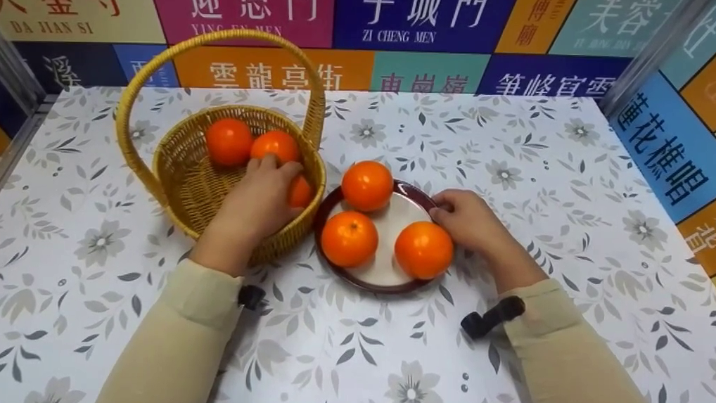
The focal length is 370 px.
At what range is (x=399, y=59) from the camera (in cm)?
75.1

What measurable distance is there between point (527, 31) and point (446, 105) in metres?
0.19

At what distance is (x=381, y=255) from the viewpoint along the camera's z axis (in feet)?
1.77

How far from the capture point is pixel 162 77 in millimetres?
723

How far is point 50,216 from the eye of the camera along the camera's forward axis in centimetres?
53.5

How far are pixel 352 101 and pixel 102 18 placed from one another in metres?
0.47

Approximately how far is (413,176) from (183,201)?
0.39m

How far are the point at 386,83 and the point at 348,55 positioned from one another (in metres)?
0.10

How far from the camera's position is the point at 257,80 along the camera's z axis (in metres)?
0.75

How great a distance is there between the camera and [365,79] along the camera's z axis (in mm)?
767

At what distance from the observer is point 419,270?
49.6cm

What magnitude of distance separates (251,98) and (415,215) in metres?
0.41

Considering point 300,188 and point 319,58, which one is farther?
point 319,58

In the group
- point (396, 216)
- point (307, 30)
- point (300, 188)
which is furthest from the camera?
point (307, 30)

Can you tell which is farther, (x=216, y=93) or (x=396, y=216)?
(x=216, y=93)

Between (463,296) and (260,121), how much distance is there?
421 mm

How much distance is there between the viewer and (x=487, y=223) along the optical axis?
0.51 meters

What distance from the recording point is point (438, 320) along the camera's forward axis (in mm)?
512

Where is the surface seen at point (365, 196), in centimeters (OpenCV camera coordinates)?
(1.0, -0.7, 55.3)

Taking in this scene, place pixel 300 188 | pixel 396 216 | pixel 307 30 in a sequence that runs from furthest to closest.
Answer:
pixel 307 30 → pixel 396 216 → pixel 300 188

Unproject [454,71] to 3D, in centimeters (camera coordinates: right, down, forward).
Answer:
(19.5, -26.4, 78.2)

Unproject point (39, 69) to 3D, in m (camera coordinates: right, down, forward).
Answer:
(-0.629, -0.262, 0.686)
